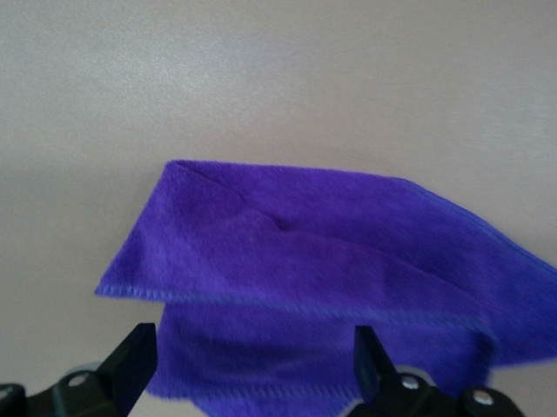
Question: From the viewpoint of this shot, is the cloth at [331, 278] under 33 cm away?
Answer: Yes

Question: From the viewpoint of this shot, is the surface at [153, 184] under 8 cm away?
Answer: No

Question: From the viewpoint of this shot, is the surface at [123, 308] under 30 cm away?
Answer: Yes

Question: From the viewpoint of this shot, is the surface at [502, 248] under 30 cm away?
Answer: Yes

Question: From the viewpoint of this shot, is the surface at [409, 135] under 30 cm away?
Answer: Yes

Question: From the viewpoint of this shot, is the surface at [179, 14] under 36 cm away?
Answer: Yes

